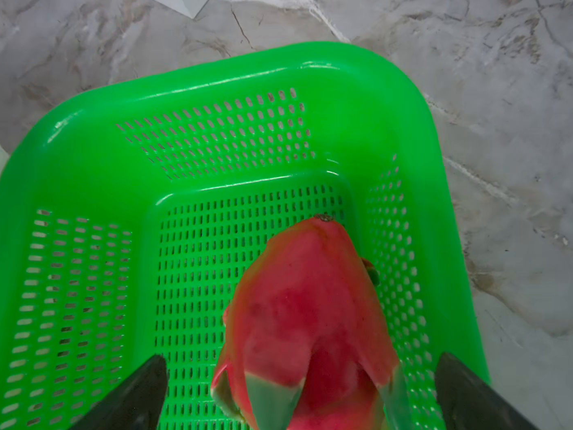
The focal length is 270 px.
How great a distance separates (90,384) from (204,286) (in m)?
0.097

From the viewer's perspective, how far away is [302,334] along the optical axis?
0.380 ft

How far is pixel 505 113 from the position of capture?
21.6 cm

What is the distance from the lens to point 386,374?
116mm

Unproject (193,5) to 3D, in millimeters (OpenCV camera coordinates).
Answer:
(-103, -219, 309)

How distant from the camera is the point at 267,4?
29.9cm

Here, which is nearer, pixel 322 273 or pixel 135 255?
pixel 322 273

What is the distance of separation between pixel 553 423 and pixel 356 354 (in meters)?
0.166

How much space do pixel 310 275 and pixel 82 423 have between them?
87mm

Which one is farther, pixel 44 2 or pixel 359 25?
pixel 44 2

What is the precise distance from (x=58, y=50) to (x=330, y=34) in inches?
13.37

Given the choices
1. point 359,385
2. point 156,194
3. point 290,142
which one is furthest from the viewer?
point 156,194

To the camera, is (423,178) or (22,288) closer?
(423,178)

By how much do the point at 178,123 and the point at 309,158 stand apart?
0.101 meters

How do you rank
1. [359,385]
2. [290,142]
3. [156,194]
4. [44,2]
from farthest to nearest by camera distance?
[44,2]
[156,194]
[290,142]
[359,385]

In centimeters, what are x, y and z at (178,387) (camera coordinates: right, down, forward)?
(-8.4, 12.8, 22.2)

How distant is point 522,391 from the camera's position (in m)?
0.174

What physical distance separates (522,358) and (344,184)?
0.170m

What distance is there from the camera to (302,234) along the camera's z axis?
0.456 ft

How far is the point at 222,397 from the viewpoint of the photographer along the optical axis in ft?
0.496

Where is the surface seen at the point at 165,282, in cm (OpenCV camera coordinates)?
(-10.4, 5.5, 24.5)

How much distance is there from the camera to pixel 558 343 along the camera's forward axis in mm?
175

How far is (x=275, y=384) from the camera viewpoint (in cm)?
11.0
